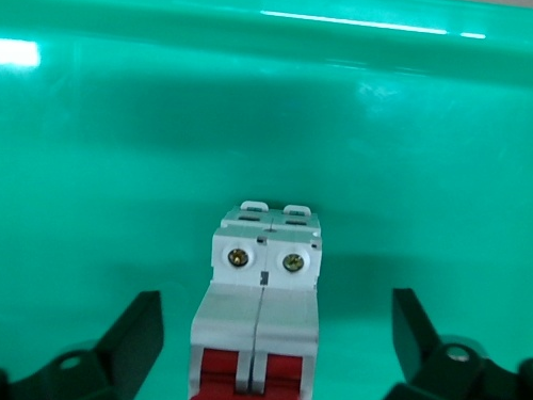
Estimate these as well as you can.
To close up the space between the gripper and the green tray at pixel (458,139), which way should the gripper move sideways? right
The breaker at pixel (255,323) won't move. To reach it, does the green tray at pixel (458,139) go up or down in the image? down
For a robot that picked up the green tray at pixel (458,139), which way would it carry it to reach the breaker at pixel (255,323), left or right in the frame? left
